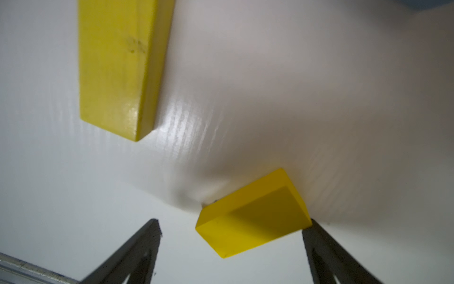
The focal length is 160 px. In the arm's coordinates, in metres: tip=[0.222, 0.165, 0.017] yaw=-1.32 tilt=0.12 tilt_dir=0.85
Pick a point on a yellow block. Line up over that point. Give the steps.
Yellow block: pixel (262, 212)
Going straight down, the gripper lands at: (228, 231)
Offset right in the image ≈ 0.018 m
Offset up in the image ≈ 0.018 m
Image right, in the arm's axes = (cos(yaw), sin(yaw)) = (cos(-1.32), sin(-1.32)) = (0.248, -0.969)
Image up, in the arm's axes = (-sin(yaw), cos(yaw)) = (0.969, 0.248)
Move = offset right * image right + offset up * image up = 0.018 * (0.248, -0.969) + 0.018 * (0.969, 0.248) = (0.022, -0.013) m
New position = tip + move = (0.222, 0.165) + (0.022, -0.013) = (0.244, 0.152) m
Length of the move = sqrt(0.022^2 + (-0.013)^2) = 0.026 m
Lined up before moving (within 0.02 m)? 0.026 >= 0.02, so no
